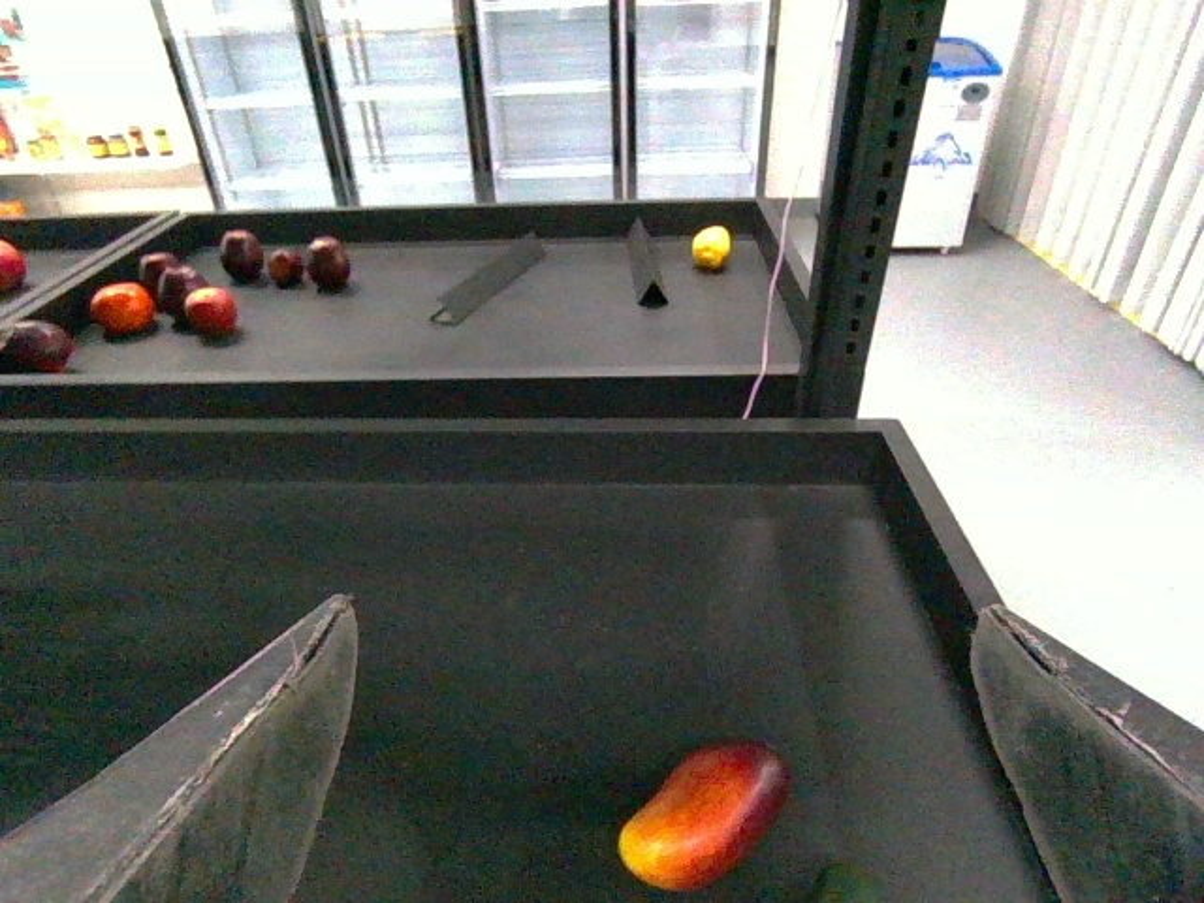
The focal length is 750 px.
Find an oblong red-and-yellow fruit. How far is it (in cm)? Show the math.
Position in the image: (712, 809)
Edge pixels: (666, 778), (747, 851)
Size in the image = sqrt((747 - 666)**2 + (851 - 778)**2) = 109 px
Physical size ~ 6.4 cm
Distance from the camera = focal length * physical size / size in the image = 750 * 6.4 / 109 = 44.0 cm
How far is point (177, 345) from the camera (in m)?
1.128
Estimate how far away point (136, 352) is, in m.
1.113
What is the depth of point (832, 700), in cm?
58.8
